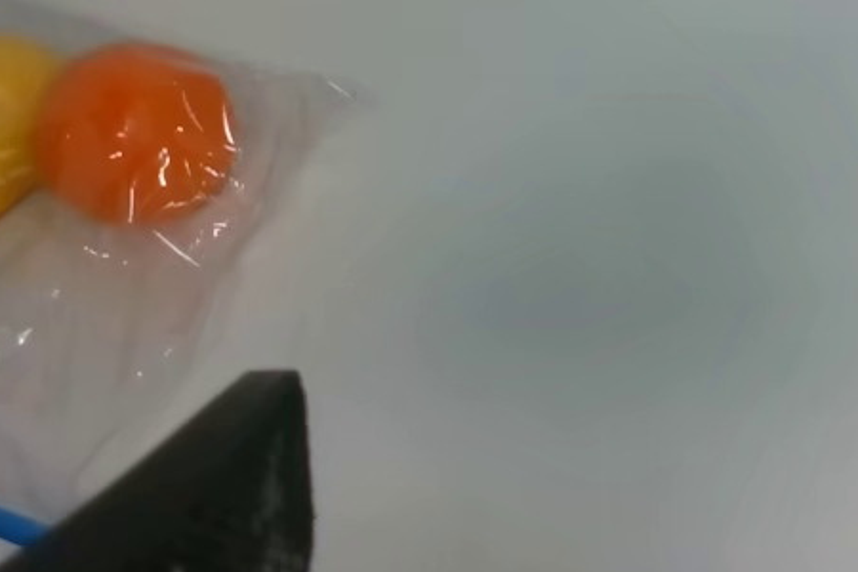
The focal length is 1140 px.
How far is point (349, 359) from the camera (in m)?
0.432
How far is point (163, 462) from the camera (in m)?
0.096
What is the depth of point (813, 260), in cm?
44.0
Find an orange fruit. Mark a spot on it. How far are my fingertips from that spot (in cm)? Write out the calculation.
Where the fingertips would meet: pixel (625, 452), depth ≈ 12.0 cm
Orange fruit: pixel (134, 130), depth ≈ 48.2 cm
Forward = object depth - fingertip depth = 48.2 - 12.0 = 36.2 cm
Right of the fingertips ≈ -19.1 cm
Down from the fingertips ≈ -4.2 cm
Distance = sqrt(forward^2 + right^2 + down^2) = sqrt(36.2^2 + (-19.1)^2 + (-4.2)^2) = 41.1 cm
